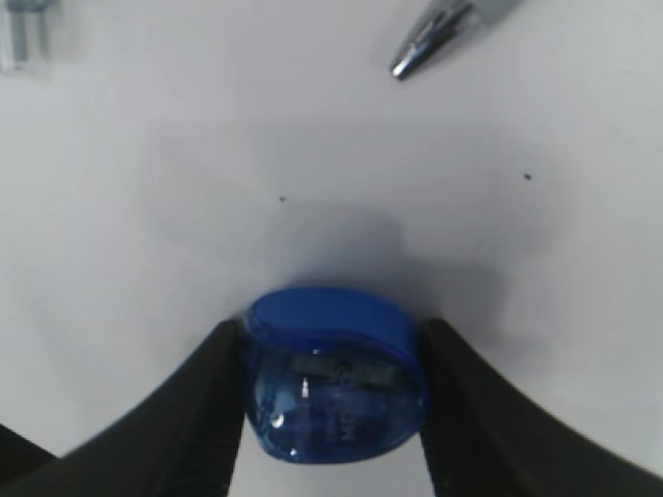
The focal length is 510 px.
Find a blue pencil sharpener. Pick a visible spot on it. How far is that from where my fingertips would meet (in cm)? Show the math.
Where the fingertips would meet: pixel (329, 335), depth ≈ 12.1 cm
Blue pencil sharpener: pixel (335, 376), depth ≈ 10.1 cm
Forward = object depth − fingertip depth = 10.1 − 12.1 = -2.0 cm
Right of the fingertips ≈ 0.1 cm
Down from the fingertips ≈ 0.4 cm
Total distance = √(forward² + right² + down²) = √((-2.0)² + 0.1² + 0.4²) = 2.0 cm
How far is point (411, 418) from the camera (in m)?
0.106
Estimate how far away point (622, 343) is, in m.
0.119
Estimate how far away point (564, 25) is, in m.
0.090
